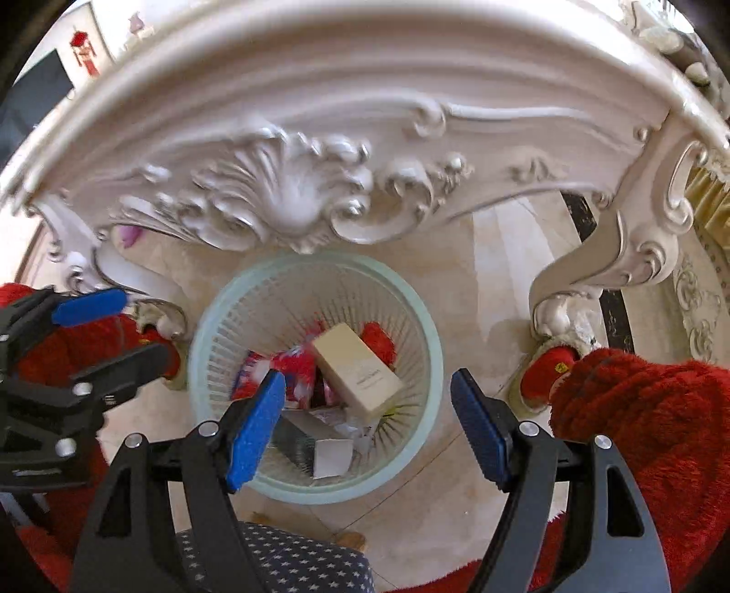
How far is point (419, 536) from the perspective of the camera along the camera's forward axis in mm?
334

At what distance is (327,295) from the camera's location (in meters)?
0.339

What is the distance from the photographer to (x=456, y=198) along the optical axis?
0.632 feet

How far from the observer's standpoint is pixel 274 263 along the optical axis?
11.47 inches

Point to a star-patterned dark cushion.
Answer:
(282, 561)

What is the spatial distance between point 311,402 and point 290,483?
4.17 inches

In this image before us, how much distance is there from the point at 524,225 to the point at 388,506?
0.646 metres

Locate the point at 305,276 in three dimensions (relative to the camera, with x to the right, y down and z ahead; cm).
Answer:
(-7.3, -2.8, 31.2)

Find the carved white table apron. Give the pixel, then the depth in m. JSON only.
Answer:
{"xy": [296, 191], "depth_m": 0.175}

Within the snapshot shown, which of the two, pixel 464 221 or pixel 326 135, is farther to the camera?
pixel 464 221

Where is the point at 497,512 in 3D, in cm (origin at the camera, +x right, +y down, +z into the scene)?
(21.8, 36.2, 33.8)

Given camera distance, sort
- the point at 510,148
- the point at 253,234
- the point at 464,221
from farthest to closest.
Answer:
the point at 464,221
the point at 253,234
the point at 510,148

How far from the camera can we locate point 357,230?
215 millimetres

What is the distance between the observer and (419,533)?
33.7 cm

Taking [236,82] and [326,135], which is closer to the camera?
[236,82]

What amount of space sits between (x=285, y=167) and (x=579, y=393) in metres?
0.326

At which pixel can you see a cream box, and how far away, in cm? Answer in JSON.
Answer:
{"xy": [358, 371], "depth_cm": 27.3}

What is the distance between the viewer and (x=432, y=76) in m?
0.106

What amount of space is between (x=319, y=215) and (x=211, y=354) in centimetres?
19.6

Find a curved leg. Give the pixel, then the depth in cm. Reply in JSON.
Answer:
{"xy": [593, 273], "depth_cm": 25.9}

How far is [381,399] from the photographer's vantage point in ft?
0.846
